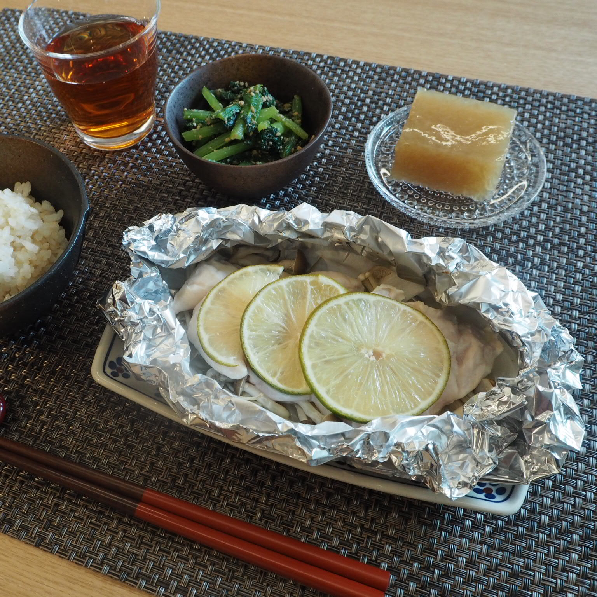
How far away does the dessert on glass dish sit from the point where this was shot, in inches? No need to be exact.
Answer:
The camera sees the dessert on glass dish at a depth of 18 inches.
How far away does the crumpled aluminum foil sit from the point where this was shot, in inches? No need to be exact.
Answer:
The camera sees the crumpled aluminum foil at a depth of 14 inches.
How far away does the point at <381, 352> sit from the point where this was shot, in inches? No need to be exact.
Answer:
The camera sees the point at <381, 352> at a depth of 15 inches.
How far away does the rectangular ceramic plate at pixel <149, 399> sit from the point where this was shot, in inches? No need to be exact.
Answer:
The camera sees the rectangular ceramic plate at pixel <149, 399> at a depth of 16 inches.
